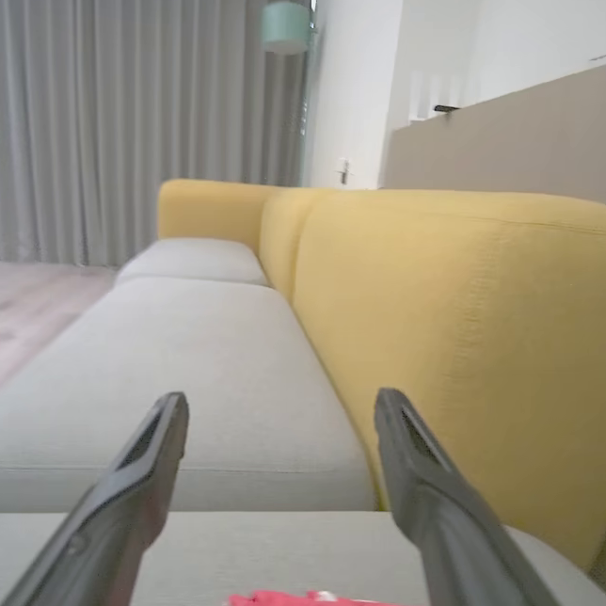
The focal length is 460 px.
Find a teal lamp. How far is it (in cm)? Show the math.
Position in the image: (284, 16)
Edge pixels: (262, 28), (310, 28)
Apparent size = 310 − 262 = 48 px
Actual size ≈ 28.6 cm
Depth = focal length × actual size ÷ apparent size = 460 × 28.6 ÷ 48 = 274.1 cm
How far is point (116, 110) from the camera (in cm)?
316.6
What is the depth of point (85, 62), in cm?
304.8
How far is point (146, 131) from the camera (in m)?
3.230
